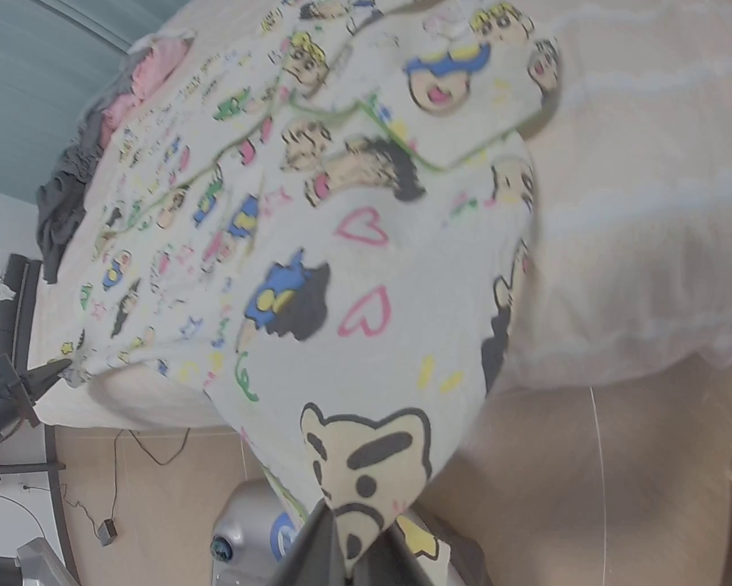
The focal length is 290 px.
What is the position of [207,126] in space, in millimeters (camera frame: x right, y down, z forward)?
(-169, -190, 282)

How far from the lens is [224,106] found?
11.10 inches

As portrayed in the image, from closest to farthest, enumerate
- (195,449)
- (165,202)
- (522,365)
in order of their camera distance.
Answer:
(522,365) < (165,202) < (195,449)

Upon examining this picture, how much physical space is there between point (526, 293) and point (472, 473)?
0.464 metres

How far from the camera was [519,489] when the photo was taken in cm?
41.2

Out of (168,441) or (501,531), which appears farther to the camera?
(168,441)

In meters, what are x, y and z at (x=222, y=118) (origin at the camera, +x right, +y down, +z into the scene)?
(-0.145, -0.189, 0.272)

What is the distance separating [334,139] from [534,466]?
0.552 m

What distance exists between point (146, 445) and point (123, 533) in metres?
0.569

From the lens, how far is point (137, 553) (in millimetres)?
728

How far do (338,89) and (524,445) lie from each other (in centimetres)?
55.8

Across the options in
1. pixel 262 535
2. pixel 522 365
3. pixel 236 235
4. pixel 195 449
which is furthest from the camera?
pixel 195 449

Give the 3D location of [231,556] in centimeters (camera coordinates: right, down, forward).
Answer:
(-19.8, 39.0, 30.5)

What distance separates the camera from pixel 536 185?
138 mm

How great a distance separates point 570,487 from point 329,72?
64.8cm

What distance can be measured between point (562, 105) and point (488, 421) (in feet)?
1.611

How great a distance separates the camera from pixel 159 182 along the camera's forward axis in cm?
29.2

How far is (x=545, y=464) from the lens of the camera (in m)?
0.412

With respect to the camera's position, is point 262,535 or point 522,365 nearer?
point 522,365

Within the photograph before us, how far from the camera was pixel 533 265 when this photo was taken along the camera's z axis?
0.134 meters

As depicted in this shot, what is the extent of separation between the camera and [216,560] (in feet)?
1.002

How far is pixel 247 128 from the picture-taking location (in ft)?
0.778

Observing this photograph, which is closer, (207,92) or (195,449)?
(207,92)
